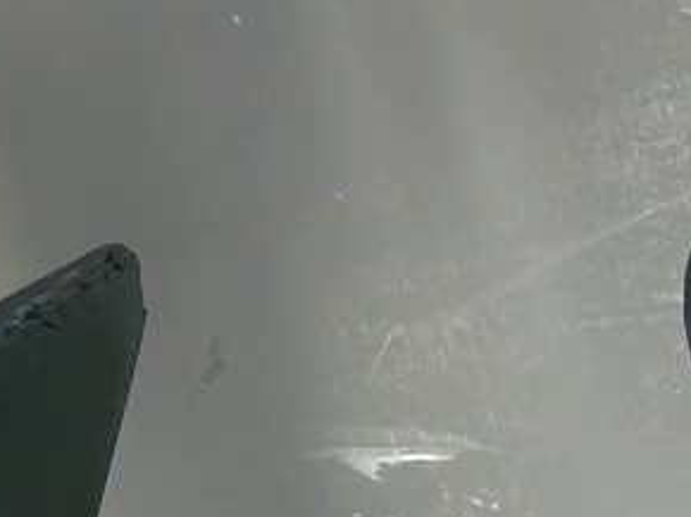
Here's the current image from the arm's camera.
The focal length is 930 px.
Let me know the depth of the point at 165,136. (Unit: cm)
Approximately 31.7 centimetres

please estimate depth for the point at 539,60
(Unit: cm)
Approximately 31.9 centimetres

Depth to the point at 51,332, please. (Unit: cm)
Approximately 11.8 centimetres

Does the point at 263,375 fall at a range of less than 50 centimetres from the camera?
Yes

What's the camera depth reading for the point at 668,201 (cm)?
Approximately 32.9 centimetres

I need the actual distance from the point at 51,332 to the point at 141,91, not the on-screen one. (Unit: cm)
Approximately 20.9 centimetres

What's the distance to the point at 141,91 from the camera position (cm)?
Approximately 31.4 centimetres

